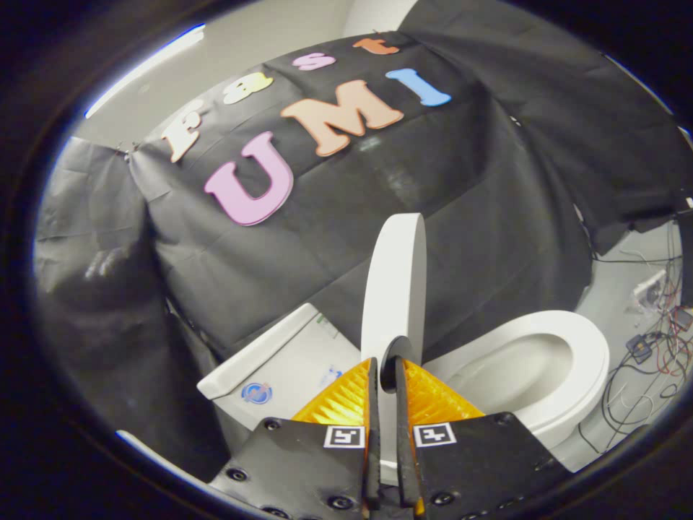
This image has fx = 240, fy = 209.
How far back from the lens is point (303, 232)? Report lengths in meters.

~0.71m

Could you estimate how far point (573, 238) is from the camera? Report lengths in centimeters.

~63cm

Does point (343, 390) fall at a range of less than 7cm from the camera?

No

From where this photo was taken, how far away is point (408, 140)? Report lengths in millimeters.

~657mm

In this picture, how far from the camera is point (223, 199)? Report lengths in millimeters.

~723mm

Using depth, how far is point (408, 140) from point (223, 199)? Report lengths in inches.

~26in

